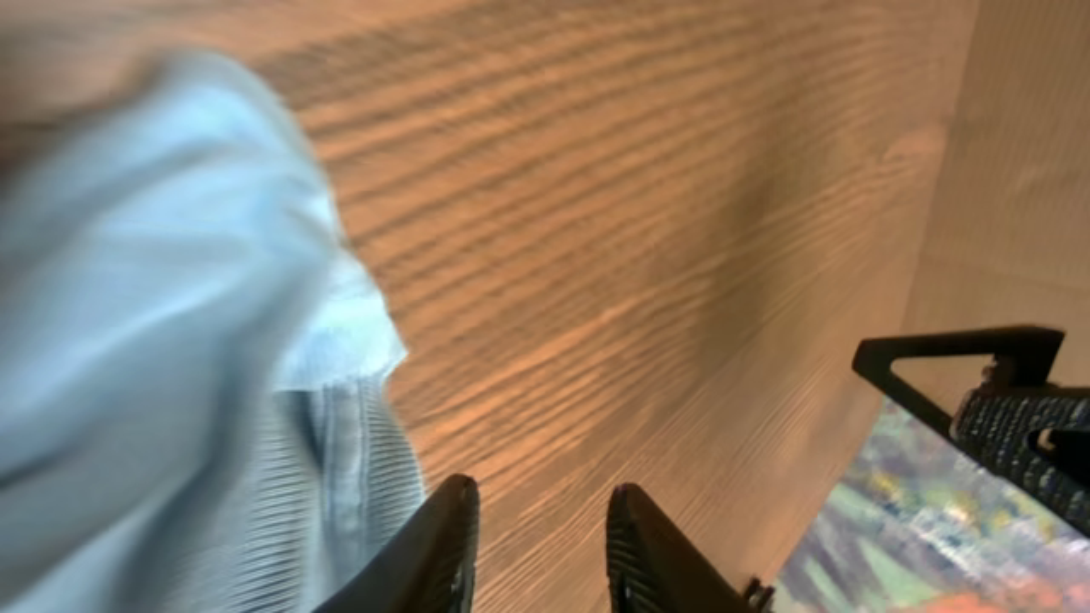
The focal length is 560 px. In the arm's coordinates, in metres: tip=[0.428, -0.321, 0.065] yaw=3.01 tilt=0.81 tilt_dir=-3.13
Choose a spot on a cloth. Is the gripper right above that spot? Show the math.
Cloth: at (210, 470)
Where the gripper would land: (351, 377)
Gap right in the picture ~ -0.034 m
Gap up in the picture ~ -0.011 m
Picture right, in the arm's axes = (cos(yaw), sin(yaw)) = (cos(3.01), sin(3.01)) = (-0.991, 0.131)
Picture up, in the arm's axes = (-sin(yaw), cos(yaw)) = (-0.131, -0.991)
Move = gap right * picture right + gap up * picture up = -0.034 * (-0.991, 0.131) + (-0.011) * (-0.131, -0.991) = (0.035, 0.006) m
Goal = tip + move = (0.428, -0.321) + (0.035, 0.006) = (0.463, -0.315) m
Length of the move = sqrt(0.035**2 + 0.006**2) = 0.036 m
Lined up (within 0.02 m)? 0.036 >= 0.02, so no
